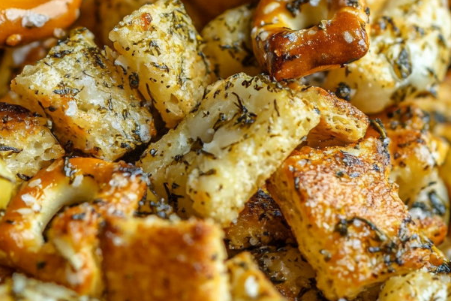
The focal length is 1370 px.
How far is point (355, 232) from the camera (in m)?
0.249
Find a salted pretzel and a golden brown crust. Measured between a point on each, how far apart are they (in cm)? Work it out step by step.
Salted pretzel: at (79, 224), depth ≈ 23.9 cm
Golden brown crust: at (350, 216), depth ≈ 25.1 cm
Difference in the image plane ≈ 4.9 cm
Depth difference = 25.1 - 23.9 = 1.2 cm
Total distance = √(difference in the image plane² + depth difference²) = √(4.9² + 1.2²) = 5.0 cm
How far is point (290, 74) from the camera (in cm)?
25.8
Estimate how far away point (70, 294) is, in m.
0.235
